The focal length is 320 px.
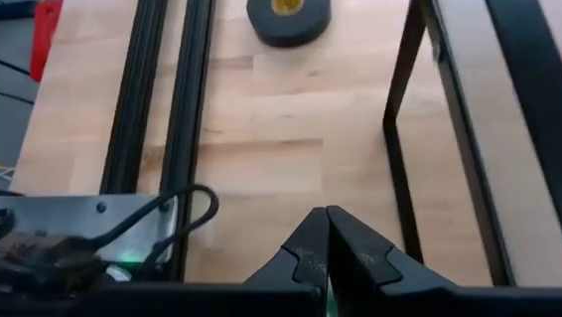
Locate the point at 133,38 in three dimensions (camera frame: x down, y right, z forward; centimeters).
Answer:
(-11.9, -14.6, 32.3)

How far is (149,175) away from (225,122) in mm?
82

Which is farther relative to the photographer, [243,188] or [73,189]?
[73,189]

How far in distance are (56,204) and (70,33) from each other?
209 mm

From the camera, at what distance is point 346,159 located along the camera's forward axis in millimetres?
254

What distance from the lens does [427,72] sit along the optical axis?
0.854 ft

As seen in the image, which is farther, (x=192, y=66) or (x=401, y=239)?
(x=192, y=66)

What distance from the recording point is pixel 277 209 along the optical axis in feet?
0.833

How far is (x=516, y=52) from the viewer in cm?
9.8

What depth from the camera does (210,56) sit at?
315mm

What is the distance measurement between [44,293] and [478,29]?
0.621 ft

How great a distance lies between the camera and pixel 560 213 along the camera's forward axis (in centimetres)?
8.1

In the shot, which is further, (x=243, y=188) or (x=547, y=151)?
(x=243, y=188)

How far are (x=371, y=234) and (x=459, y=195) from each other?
7.18 inches

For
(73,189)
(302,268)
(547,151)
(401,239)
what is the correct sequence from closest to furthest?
(302,268)
(547,151)
(401,239)
(73,189)

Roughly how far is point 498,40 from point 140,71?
11.57 inches

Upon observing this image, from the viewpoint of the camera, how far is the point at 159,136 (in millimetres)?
298

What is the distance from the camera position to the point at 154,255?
0.235 m

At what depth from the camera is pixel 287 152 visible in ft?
0.876

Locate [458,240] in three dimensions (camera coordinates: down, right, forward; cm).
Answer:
(5.8, 12.4, 21.8)

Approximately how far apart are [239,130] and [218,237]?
9.2cm

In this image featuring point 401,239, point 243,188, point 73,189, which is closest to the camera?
point 401,239

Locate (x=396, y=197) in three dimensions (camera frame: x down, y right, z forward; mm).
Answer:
(29, 86, 236)
